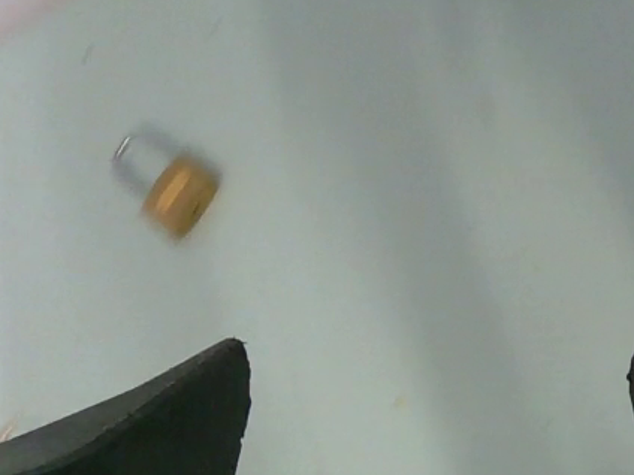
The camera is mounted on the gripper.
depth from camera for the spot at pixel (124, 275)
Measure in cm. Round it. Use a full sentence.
From the viewpoint of this photo, the spot at pixel (124, 275) is 56 cm away.
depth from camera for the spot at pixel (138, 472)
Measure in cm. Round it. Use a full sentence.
From the viewpoint of this photo, the spot at pixel (138, 472) is 10 cm away.
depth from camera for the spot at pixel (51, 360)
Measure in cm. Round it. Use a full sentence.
From the viewpoint of this photo, the spot at pixel (51, 360) is 57 cm away.
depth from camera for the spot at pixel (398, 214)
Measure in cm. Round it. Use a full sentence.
From the viewpoint of this photo, the spot at pixel (398, 214) is 45 cm away.
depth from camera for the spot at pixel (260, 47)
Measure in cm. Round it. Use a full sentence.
From the viewpoint of this photo, the spot at pixel (260, 47) is 56 cm away.
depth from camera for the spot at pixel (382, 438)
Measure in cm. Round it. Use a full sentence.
From the viewpoint of this photo, the spot at pixel (382, 438) is 41 cm away.
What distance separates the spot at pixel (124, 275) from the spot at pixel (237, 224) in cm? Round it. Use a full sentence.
As the crow flies, the spot at pixel (124, 275) to the spot at pixel (237, 224) is 11 cm.
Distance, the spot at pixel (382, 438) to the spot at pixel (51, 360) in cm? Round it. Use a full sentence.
The distance of the spot at pixel (382, 438) from the spot at pixel (51, 360) is about 30 cm.
